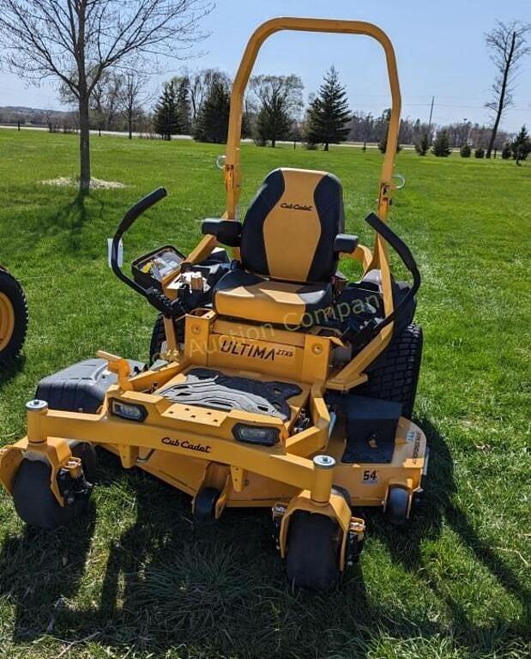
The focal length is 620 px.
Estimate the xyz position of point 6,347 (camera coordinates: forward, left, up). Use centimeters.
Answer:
(462, 192, -14)

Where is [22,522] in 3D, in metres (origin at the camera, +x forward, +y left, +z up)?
(3.03, 1.18, -0.94)

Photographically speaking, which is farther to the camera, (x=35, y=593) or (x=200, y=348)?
(x=200, y=348)

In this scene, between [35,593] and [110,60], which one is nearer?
[35,593]

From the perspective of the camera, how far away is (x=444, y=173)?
25.5 meters

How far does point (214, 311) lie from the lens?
3580 millimetres

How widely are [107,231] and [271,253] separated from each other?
6206mm

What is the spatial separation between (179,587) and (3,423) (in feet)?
5.97

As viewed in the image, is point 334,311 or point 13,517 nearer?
point 13,517

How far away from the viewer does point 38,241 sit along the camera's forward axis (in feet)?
28.0

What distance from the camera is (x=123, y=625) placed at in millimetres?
2508

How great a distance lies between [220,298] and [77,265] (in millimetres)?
4601

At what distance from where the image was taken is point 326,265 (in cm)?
390

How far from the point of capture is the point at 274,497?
9.96 feet

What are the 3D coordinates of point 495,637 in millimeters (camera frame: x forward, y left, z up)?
(2520, -931, -1245)

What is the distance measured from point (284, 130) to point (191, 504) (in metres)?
38.7

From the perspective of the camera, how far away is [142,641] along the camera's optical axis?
2432 millimetres

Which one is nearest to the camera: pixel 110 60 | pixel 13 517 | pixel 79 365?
pixel 13 517

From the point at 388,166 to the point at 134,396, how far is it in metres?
2.35

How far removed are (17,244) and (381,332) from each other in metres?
6.29

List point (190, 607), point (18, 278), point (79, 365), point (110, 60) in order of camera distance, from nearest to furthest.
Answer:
point (190, 607), point (79, 365), point (18, 278), point (110, 60)

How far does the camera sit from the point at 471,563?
2926 millimetres

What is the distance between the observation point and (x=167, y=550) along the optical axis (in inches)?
115
